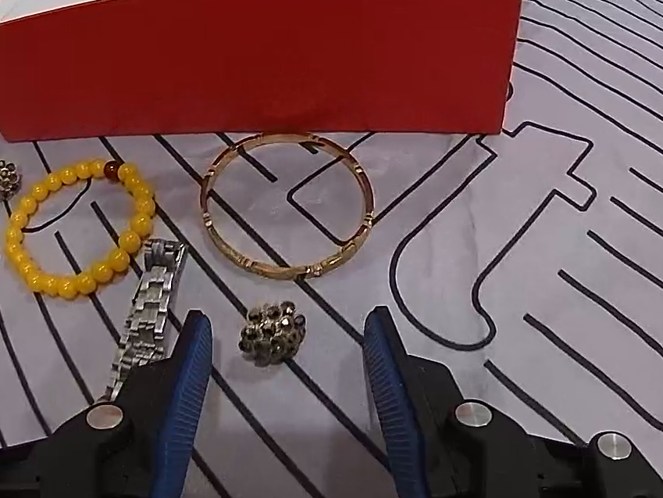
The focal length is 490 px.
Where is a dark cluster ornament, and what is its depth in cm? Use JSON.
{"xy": [272, 343], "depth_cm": 12.4}
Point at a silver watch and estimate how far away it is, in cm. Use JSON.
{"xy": [150, 313], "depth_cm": 13.9}
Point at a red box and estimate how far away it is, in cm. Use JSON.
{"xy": [254, 55], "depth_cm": 15.2}
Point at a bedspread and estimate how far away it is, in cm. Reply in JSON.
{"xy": [636, 305], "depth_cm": 11.6}
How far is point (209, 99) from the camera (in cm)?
17.3
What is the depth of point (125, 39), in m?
0.153
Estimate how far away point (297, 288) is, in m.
0.144
